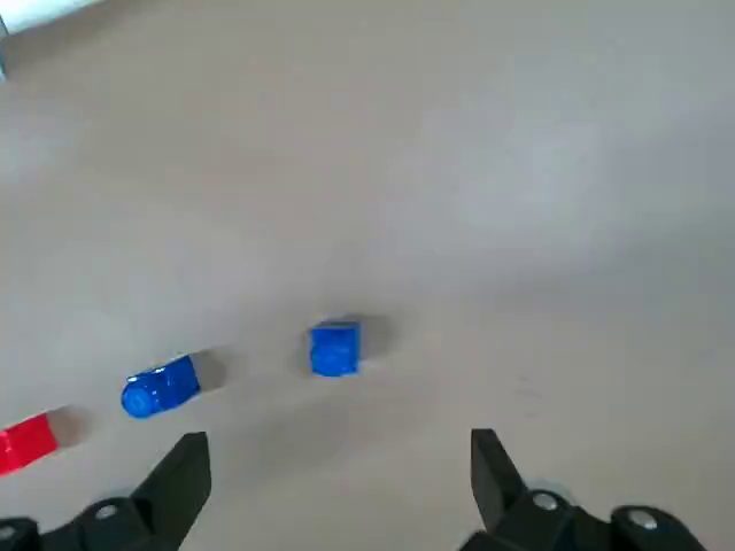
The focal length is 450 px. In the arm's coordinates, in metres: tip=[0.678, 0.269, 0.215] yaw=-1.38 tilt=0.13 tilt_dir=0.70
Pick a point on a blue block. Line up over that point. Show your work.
Blue block: at (154, 390)
Where the gripper would land: (375, 342)
Gap right in the picture ≈ -0.155 m
Gap up in the picture ≈ -0.026 m
Picture right, in the arm's axes = (cos(yaw), sin(yaw)) = (cos(-1.38), sin(-1.38)) = (0.190, -0.982)
Picture up, in the arm's axes = (-sin(yaw), cos(yaw)) = (0.982, 0.190)
Move = gap right × picture right + gap up × picture up = -0.155 × (0.190, -0.982) + (-0.026) × (0.982, 0.190) = (-0.055, 0.147) m
Goal = tip + move = (0.678, 0.269) + (-0.055, 0.147) = (0.623, 0.416) m
Length of the move = √((-0.055)² + 0.147²) = 0.157 m
Lined up to begin with (within 0.02 m)? 0.157 ≥ 0.02, so no
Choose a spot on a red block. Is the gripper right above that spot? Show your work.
Red block: at (29, 441)
Where the gripper would land: (375, 342)
Gap right in the picture ≈ -0.281 m
Gap up in the picture ≈ -0.077 m
Picture right, in the arm's axes = (cos(yaw), sin(yaw)) = (cos(-1.38), sin(-1.38)) = (0.190, -0.982)
Picture up, in the arm's axes = (-sin(yaw), cos(yaw)) = (0.982, 0.190)
Move = gap right × picture right + gap up × picture up = -0.281 × (0.190, -0.982) + (-0.077) × (0.982, 0.190) = (-0.129, 0.261) m
Goal = tip + move = (0.678, 0.269) + (-0.129, 0.261) = (0.549, 0.530) m
Length of the move = √((-0.129)² + 0.261²) = 0.291 m
Lined up (within 0.02 m)? 0.291 ≥ 0.02, so no
